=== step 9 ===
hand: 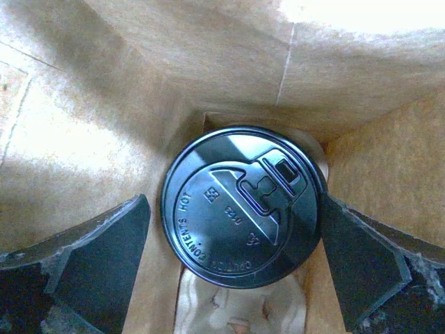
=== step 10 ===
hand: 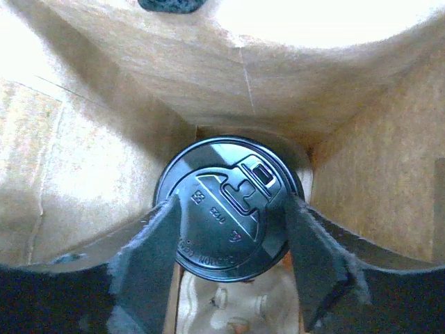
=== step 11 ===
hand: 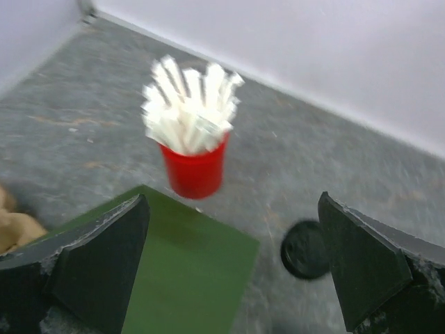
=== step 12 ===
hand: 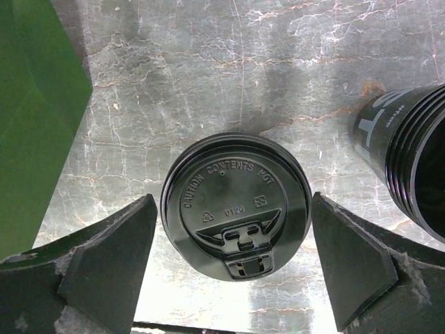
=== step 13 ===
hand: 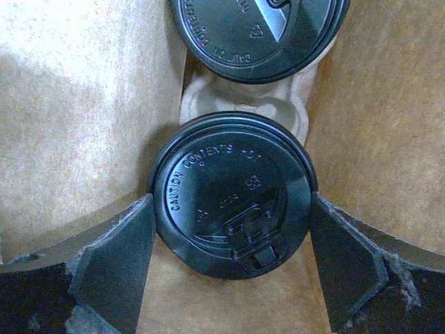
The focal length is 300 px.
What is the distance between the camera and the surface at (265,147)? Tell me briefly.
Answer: Approximately 13.9 centimeters.
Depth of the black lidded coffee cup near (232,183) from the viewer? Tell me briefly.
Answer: Maybe 14.5 centimeters.
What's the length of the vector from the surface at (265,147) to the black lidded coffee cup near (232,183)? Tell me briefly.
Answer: The distance is about 2.4 centimeters.
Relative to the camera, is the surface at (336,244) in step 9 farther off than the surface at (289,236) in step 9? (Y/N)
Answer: N
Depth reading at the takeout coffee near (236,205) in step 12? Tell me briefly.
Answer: Looks like 16.5 centimeters.
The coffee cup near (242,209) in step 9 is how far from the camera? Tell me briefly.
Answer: Approximately 15.3 centimeters.
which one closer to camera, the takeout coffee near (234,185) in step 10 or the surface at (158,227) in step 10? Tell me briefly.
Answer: Should be the surface at (158,227) in step 10.
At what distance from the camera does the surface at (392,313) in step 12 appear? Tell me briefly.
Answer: 7.1 centimeters or so.
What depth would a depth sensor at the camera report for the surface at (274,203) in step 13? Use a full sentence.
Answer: The camera is 14.5 centimeters from the surface at (274,203) in step 13.
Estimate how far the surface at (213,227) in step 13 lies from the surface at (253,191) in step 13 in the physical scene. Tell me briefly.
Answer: It comes to 2.7 centimeters.
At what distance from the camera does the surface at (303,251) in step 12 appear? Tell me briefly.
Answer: Its depth is about 28.9 centimeters.
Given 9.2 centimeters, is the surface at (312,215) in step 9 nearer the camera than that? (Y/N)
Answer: N
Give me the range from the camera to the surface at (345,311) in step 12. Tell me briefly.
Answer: That's 10.2 centimeters.
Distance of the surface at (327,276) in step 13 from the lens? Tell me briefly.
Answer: I'd say 11.6 centimeters.
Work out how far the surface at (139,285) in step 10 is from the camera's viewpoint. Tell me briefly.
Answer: Estimated at 8.4 centimeters.
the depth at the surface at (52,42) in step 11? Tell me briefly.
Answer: About 77.6 centimeters from the camera.
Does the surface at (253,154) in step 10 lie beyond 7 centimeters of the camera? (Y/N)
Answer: Y
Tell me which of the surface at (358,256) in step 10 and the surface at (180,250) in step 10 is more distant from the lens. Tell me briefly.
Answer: I think the surface at (180,250) in step 10.
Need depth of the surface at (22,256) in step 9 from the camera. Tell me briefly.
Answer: Looks like 7.8 centimeters.
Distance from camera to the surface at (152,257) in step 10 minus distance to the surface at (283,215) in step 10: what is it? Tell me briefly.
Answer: Estimated -5.9 centimeters.
